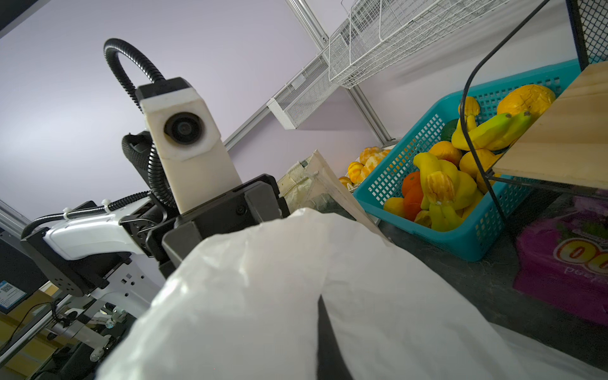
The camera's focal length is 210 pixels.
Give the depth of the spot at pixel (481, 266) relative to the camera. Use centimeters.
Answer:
31.2 cm
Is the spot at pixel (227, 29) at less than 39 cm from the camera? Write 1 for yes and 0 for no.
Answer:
0
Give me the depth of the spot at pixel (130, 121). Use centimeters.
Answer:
63.6 cm
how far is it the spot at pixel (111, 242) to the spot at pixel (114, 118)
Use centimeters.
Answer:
51.9 cm
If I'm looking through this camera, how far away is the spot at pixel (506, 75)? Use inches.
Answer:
16.2 in
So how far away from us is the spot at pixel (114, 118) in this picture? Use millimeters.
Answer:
626 mm
